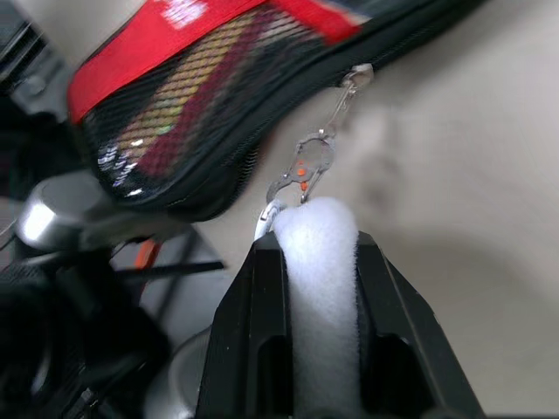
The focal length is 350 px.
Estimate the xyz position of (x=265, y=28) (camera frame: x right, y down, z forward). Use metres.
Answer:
(-0.004, -0.072, 0.135)

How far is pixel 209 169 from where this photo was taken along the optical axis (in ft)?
0.430

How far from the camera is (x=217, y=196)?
147mm

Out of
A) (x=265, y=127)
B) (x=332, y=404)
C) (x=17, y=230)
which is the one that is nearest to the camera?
(x=332, y=404)

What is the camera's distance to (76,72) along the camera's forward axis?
0.189m

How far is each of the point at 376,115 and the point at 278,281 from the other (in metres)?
0.105

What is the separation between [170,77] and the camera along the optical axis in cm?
15.1

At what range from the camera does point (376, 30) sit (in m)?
0.114

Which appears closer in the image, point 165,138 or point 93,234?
point 165,138

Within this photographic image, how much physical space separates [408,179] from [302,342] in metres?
0.096

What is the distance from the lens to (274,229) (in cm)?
8.4

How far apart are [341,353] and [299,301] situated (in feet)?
0.040

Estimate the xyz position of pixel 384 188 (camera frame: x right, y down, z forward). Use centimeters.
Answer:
(4.5, -0.8, 14.1)

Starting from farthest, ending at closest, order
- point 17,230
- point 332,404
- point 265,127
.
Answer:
point 17,230 > point 265,127 > point 332,404

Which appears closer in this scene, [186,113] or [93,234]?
[186,113]

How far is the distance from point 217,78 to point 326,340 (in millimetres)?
114

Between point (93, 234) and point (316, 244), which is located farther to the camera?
point (93, 234)

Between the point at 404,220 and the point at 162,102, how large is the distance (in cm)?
11.4

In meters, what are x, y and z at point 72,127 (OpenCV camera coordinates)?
(-0.103, -0.042, 0.173)

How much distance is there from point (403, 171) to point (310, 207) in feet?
0.243

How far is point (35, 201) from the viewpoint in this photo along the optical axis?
306 millimetres

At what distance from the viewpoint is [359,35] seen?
11.5cm

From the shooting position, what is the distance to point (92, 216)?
32.3 centimetres
